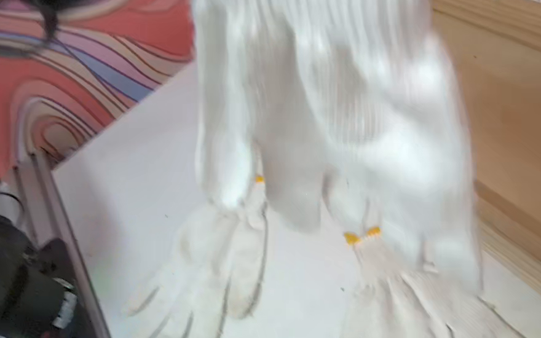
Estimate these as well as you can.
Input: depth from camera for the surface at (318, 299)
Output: 39.0 cm.
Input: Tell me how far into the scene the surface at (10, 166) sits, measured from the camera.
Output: 72.8 cm.
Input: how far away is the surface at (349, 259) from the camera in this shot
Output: 39.8 cm.
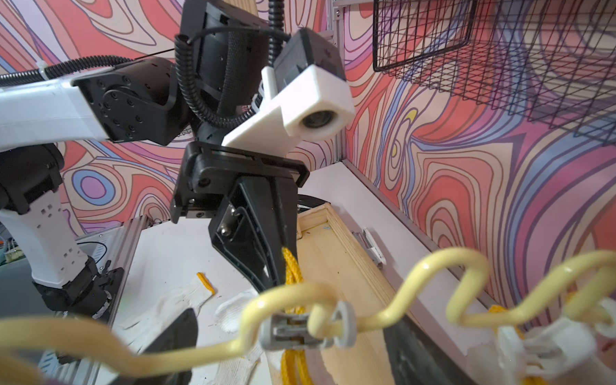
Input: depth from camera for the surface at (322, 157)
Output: 87.7 cm.
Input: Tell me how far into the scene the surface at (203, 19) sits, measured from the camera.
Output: 17.7 cm.
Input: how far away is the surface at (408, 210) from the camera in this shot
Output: 63.1 cm.
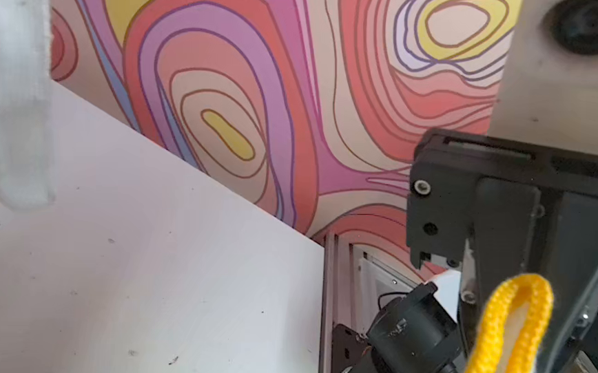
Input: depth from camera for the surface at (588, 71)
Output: 13.5 cm.
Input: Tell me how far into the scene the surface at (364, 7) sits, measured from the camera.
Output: 61.4 cm.
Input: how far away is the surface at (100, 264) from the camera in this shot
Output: 44.9 cm.
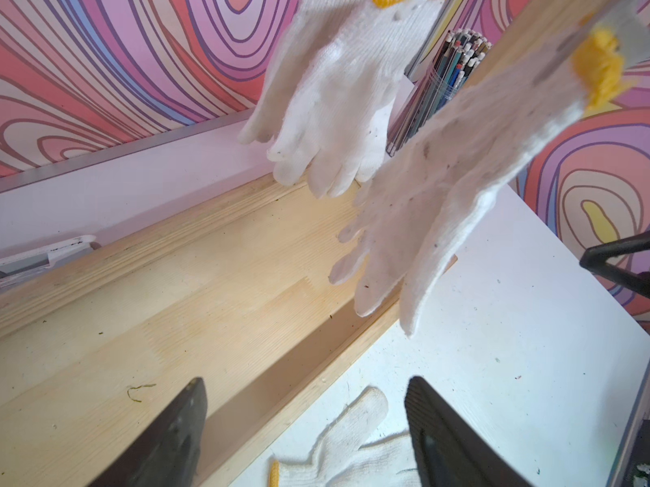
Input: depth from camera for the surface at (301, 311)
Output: 34.7 cm.
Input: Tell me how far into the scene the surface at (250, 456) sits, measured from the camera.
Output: 23.3 cm.
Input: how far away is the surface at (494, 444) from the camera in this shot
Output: 36.0 cm.
